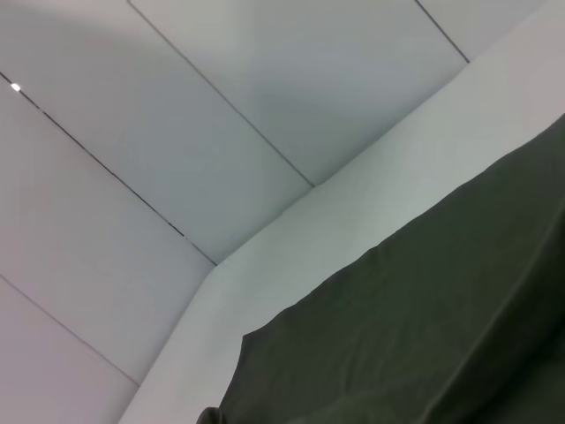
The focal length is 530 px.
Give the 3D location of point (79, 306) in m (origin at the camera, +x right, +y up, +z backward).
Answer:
(-0.424, -0.187, -1.103)

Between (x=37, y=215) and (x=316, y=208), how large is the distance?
1.915 feet

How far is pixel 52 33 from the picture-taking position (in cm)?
113.9

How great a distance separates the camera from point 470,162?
638mm

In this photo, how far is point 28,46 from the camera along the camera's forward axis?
1.168 meters

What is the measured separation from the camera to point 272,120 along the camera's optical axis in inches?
43.61

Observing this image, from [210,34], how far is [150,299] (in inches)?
23.47

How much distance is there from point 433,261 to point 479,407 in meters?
0.202

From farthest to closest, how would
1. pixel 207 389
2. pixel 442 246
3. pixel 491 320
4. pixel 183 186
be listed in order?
pixel 183 186
pixel 207 389
pixel 442 246
pixel 491 320

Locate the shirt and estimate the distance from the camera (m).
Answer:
[424, 336], 0.450 m

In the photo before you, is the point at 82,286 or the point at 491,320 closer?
the point at 491,320

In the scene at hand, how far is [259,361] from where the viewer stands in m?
0.686

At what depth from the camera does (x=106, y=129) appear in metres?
1.234

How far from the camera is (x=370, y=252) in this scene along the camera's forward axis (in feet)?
2.197

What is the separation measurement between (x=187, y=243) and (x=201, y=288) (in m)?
0.130

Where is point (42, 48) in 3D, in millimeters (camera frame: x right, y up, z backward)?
(-526, 358, -1163)

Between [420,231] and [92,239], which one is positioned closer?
[420,231]

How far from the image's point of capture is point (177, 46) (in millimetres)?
1082
